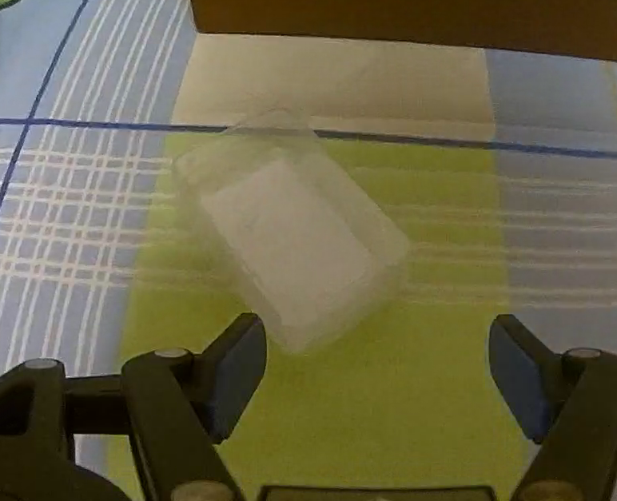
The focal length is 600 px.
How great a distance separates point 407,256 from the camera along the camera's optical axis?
0.753 ft

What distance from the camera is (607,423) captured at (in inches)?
2.90

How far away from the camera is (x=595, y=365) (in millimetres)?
92

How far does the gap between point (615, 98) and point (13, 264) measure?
292 millimetres

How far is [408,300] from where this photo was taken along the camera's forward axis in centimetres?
22.2

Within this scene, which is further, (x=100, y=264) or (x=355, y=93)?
(x=355, y=93)

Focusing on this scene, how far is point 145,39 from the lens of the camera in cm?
27.8

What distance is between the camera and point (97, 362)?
20.9 cm

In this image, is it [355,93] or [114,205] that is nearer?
[114,205]

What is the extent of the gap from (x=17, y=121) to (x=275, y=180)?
0.130m

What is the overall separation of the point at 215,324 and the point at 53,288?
2.66 inches

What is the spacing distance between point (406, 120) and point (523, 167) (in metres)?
0.056

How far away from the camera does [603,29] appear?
0.834ft

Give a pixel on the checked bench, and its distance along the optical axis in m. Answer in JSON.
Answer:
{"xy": [554, 249], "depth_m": 0.230}

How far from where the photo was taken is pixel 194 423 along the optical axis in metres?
0.082

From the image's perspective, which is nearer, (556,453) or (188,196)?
(556,453)

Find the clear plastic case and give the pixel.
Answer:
(294, 232)

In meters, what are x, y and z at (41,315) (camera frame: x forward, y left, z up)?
(0.216, 0.105, -0.027)

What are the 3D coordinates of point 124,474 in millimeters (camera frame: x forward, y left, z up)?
(186, 63, -76)
